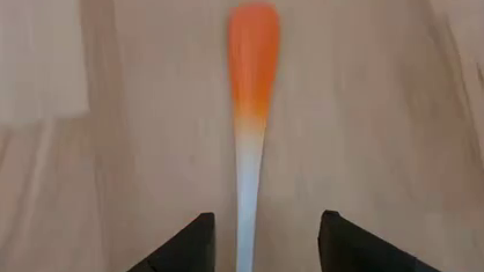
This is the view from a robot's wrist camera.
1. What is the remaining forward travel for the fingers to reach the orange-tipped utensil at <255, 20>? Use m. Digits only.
0.059
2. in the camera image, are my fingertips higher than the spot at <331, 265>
yes
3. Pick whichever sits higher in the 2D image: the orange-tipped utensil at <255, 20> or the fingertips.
the orange-tipped utensil at <255, 20>
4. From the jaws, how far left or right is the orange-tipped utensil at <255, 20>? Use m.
left by 0.003
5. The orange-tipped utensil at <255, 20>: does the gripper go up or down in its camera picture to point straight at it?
up
